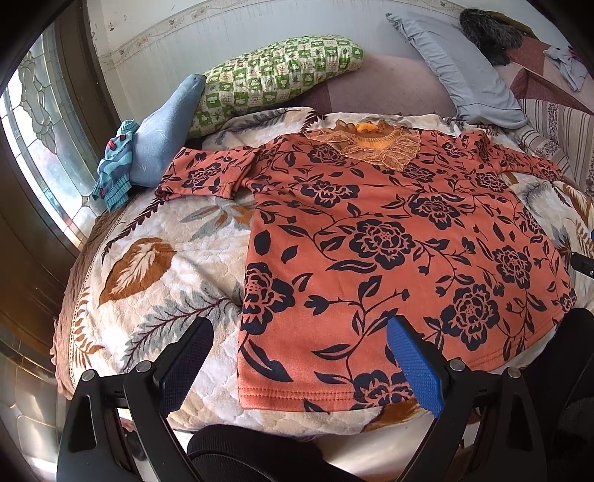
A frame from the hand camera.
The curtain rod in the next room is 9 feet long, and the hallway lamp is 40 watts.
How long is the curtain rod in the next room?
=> The curtain rod in the next room is 9 feet long.
in the picture how much farther away the green checked pillow at pixel 275,74 is than the spot at 368,307
Use m. Answer in a sentence.
=> The camera's distance to the green checked pillow at pixel 275,74 is greater than its distance to the spot at 368,307 by 0.304 m.
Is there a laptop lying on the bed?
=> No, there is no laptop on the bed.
Find the distance between the leaf-patterned blanket at pixel 156,274 and the camera. Use m. Answer in a sentence.
=> The camera sees the leaf-patterned blanket at pixel 156,274 at a depth of 0.291 m.
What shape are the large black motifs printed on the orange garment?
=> They are shaped like flowers.
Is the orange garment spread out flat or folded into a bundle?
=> It is spread out flat.
